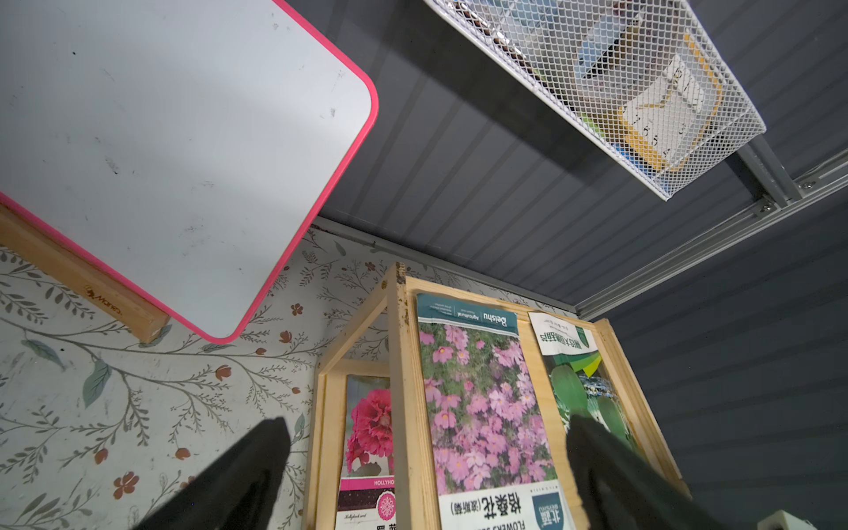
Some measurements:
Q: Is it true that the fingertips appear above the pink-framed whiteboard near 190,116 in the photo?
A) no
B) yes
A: A)
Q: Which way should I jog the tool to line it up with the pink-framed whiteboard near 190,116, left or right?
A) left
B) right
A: A)
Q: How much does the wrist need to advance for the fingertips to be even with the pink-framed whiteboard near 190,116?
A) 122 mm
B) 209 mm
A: B)
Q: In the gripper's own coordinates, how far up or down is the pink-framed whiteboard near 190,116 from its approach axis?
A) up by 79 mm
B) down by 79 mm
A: A)
